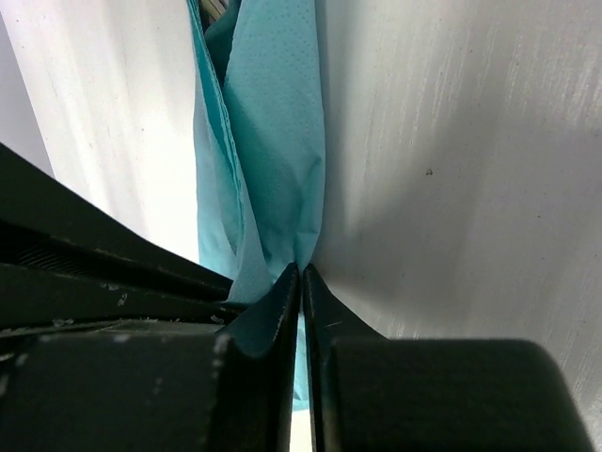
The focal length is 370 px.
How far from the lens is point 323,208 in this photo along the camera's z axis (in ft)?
0.455

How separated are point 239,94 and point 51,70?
30.2 cm

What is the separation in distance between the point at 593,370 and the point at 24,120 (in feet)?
1.897

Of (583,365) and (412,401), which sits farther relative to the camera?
(583,365)

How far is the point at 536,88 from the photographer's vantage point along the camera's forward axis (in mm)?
78

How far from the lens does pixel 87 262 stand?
0.085 meters

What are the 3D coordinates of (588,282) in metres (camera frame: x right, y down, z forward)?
(0.066, 0.013, 0.082)

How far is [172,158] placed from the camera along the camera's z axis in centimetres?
21.1

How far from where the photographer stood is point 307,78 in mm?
118

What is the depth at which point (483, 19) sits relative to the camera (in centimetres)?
8.1

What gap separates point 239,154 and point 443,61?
0.078m

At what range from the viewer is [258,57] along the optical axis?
121 millimetres

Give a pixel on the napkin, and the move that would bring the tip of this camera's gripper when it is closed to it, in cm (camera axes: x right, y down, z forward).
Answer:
(273, 151), offset (-0.9, -4.3, -1.7)

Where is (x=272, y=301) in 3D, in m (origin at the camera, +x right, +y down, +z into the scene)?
(-0.008, 0.022, 0.103)

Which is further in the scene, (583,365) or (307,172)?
(307,172)

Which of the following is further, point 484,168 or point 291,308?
point 291,308

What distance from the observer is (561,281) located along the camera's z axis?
0.283 feet

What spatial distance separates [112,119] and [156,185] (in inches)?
2.58
